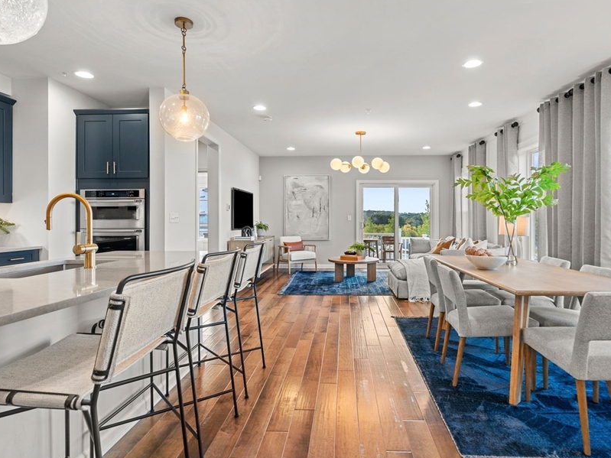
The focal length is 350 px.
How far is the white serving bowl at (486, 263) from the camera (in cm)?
281.6
